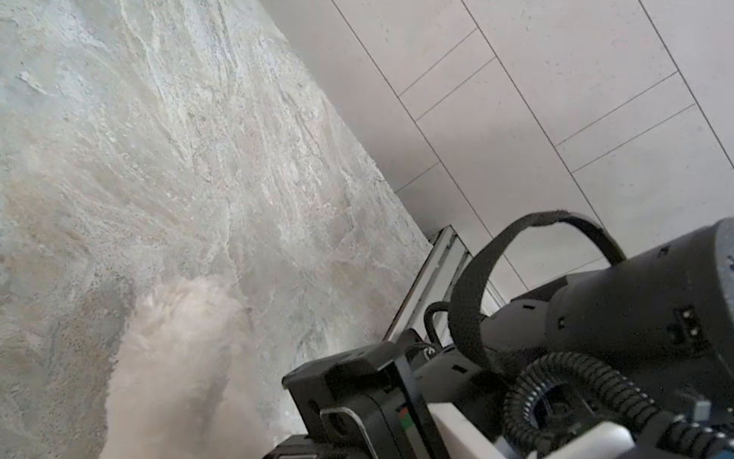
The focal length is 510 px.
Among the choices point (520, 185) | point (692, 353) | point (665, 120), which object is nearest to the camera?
point (692, 353)

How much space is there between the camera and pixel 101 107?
1.323ft

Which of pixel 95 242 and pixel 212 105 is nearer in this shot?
pixel 95 242

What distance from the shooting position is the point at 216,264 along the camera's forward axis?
0.421 metres

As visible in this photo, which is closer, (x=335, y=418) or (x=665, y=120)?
(x=335, y=418)

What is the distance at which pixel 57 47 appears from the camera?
1.303 ft

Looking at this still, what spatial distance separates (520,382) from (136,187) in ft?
1.089

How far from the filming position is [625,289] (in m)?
0.181

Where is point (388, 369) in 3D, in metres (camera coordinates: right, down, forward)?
(0.006, 0.042, 0.158)

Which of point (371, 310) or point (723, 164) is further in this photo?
point (723, 164)

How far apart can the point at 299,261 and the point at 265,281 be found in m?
0.052

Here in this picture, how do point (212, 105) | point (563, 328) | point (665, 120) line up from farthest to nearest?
point (665, 120), point (212, 105), point (563, 328)

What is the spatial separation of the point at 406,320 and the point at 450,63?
0.301 metres

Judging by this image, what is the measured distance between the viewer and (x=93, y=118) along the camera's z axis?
0.393m

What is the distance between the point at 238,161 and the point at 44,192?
19.0cm

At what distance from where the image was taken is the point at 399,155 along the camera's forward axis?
2.416ft

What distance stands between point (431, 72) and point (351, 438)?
1.904ft

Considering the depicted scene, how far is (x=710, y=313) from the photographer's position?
156mm

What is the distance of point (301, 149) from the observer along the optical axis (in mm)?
576

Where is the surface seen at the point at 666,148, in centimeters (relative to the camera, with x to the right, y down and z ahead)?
(32.6, -7.8, 62.4)

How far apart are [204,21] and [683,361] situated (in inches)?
20.78

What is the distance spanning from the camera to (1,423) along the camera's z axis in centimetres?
26.0

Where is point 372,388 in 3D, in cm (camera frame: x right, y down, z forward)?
(0.1, 4.8, 15.7)
